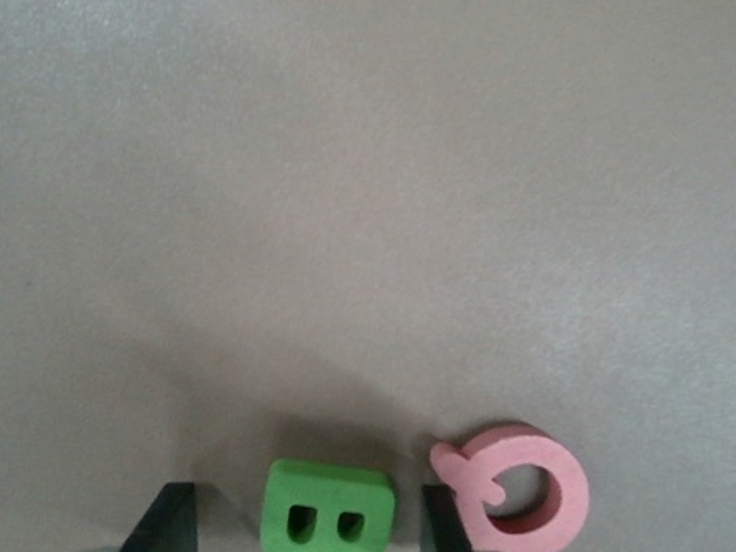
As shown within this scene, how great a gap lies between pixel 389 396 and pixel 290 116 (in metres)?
0.071

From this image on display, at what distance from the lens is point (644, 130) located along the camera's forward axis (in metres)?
0.153

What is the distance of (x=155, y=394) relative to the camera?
0.501 feet

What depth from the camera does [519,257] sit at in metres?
0.155

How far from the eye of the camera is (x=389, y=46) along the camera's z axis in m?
0.148

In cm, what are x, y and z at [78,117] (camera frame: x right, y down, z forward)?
(-6.7, -3.6, 14.5)

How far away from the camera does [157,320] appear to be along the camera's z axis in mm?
151

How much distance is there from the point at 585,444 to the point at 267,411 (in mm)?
80

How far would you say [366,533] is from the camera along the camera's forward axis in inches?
5.84

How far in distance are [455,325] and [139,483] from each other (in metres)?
0.087

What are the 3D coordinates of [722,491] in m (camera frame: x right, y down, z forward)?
(0.091, 0.056, 0.164)

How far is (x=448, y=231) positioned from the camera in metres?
0.153

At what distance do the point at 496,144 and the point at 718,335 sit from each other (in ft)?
0.241

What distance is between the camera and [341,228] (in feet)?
0.497

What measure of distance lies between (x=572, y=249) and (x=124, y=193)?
0.351 feet

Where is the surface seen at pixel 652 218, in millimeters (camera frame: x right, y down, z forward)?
(68, -14, 156)

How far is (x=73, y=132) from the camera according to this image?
14.5 cm

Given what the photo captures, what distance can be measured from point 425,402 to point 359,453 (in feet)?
0.068
